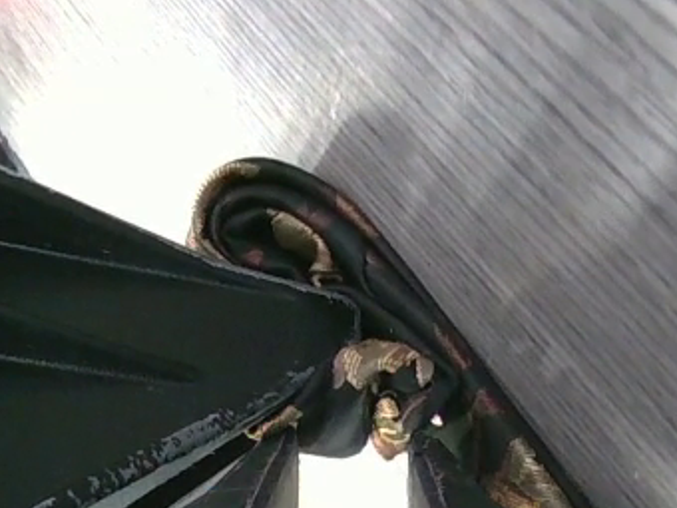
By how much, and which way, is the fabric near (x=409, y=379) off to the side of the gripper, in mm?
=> Right by 12mm
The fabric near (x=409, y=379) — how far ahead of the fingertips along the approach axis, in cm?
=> About 1.1cm
